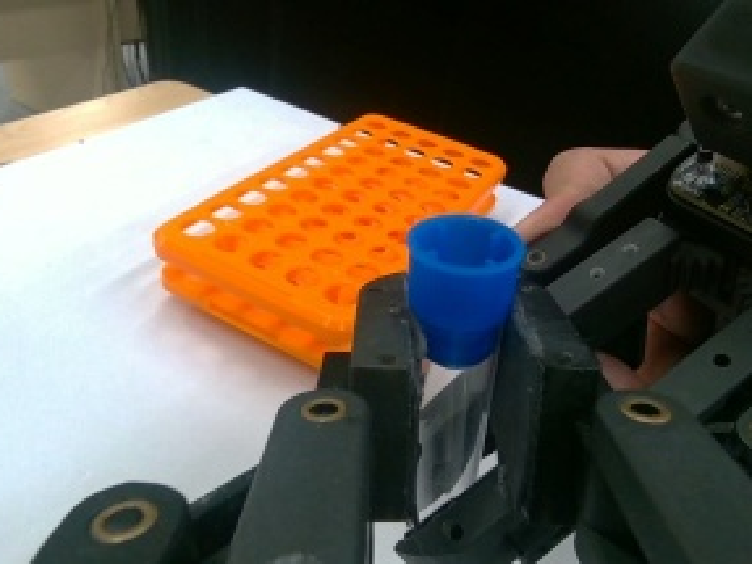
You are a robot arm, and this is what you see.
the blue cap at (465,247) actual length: 25 mm
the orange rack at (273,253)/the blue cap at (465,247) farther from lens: The orange rack
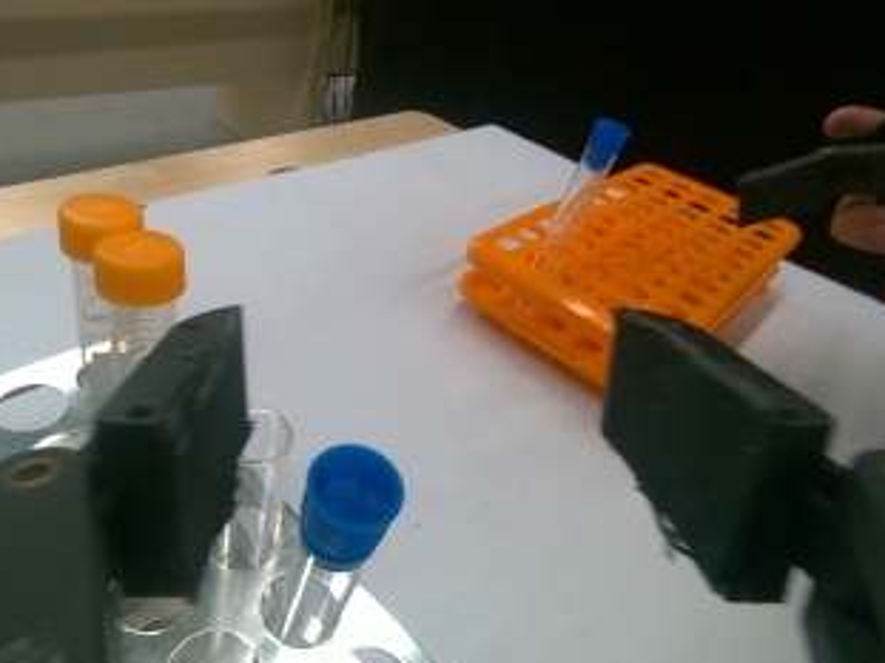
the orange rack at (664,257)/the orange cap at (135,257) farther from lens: The orange rack
